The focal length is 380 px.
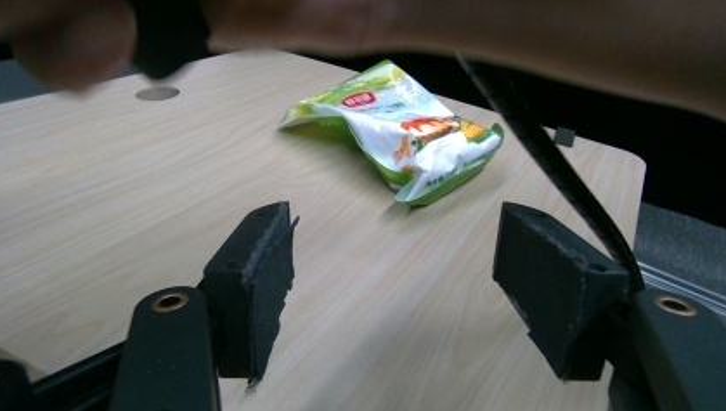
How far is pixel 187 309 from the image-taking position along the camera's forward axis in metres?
0.064

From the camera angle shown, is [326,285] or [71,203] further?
[71,203]

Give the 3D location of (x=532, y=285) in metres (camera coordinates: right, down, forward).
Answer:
(0.039, 0.019, 0.087)

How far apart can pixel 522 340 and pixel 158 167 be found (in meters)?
0.314

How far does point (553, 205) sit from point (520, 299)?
25.9 centimetres

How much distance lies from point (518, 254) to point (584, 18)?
58mm

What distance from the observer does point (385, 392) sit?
0.184 meters

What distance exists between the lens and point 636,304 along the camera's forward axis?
0.065m

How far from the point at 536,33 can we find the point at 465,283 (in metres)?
0.178

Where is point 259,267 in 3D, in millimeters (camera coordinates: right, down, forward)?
(-21, 12, 74)

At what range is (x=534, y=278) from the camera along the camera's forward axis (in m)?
0.086

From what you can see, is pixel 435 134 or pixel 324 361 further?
pixel 435 134

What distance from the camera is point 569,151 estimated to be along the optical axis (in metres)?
0.401

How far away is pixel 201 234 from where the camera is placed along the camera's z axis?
264 millimetres

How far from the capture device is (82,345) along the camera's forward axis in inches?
7.59

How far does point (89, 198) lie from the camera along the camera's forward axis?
0.289m

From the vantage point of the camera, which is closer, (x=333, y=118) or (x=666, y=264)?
(x=333, y=118)
